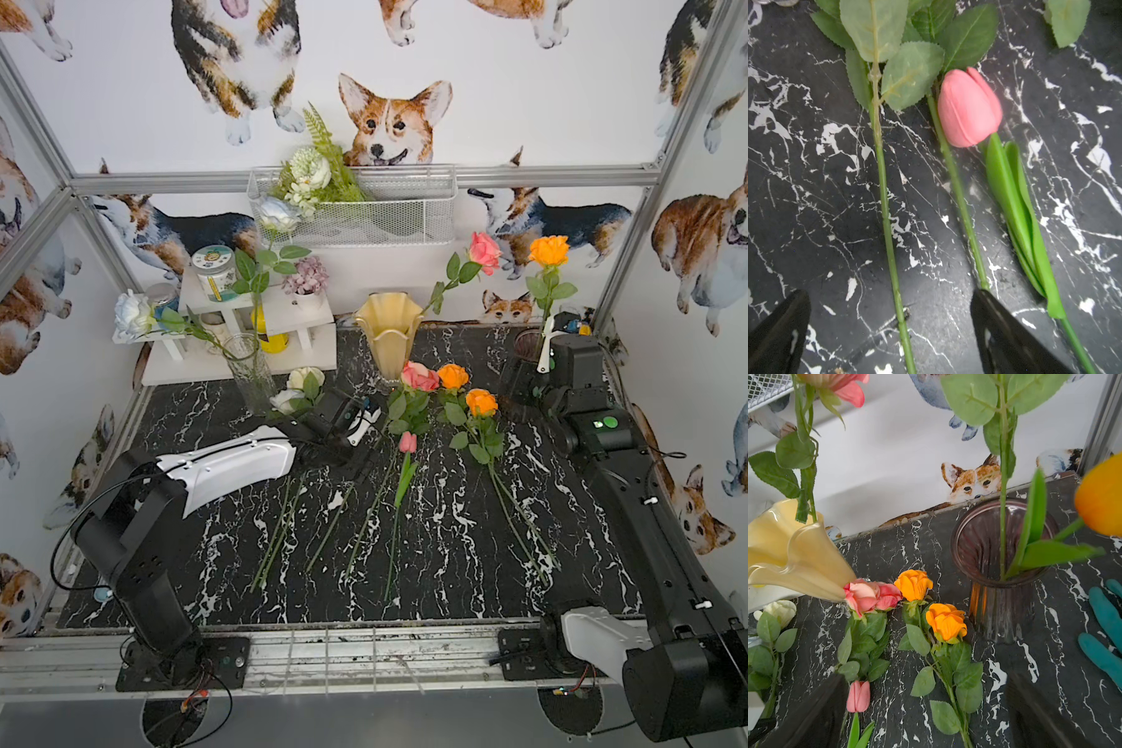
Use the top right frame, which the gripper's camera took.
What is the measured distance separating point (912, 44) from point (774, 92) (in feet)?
0.347

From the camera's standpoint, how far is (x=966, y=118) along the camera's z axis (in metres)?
0.130

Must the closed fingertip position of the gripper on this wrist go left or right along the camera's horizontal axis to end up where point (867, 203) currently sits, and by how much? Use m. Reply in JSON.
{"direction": "left", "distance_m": 0.029}

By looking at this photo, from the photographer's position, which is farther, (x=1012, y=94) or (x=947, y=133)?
(x=1012, y=94)

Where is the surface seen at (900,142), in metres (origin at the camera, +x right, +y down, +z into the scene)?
(-0.026, -0.031, 0.152)

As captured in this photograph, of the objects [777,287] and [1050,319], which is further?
[1050,319]

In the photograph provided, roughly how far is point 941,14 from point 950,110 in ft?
0.219

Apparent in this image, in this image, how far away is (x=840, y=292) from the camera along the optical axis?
13.9 centimetres

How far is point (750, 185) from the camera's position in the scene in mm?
128

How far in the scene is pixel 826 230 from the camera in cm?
13.8

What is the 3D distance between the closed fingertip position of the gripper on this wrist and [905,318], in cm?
6.5

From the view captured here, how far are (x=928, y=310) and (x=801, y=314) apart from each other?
95 mm

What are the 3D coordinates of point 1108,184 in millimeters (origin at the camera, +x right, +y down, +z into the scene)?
(123, -2, 182)

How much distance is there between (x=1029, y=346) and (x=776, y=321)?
0.270 feet

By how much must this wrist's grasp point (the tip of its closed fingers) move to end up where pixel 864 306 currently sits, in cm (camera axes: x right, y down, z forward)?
(-3.0, 3.1, 4.8)

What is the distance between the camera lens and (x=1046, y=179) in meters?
0.173

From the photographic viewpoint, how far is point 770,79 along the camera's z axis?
0.439 ft

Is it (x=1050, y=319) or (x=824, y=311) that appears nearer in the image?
(x=824, y=311)

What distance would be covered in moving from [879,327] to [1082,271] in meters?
0.149

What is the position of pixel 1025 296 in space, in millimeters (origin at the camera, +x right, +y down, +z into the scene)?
(62, 73, 166)

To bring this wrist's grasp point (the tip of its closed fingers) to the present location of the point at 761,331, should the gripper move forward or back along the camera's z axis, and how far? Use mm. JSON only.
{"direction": "back", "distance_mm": 37}

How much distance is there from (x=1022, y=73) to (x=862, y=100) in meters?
0.123

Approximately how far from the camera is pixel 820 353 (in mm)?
134

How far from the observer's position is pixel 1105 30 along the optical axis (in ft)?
0.616

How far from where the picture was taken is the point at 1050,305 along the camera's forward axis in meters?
0.157
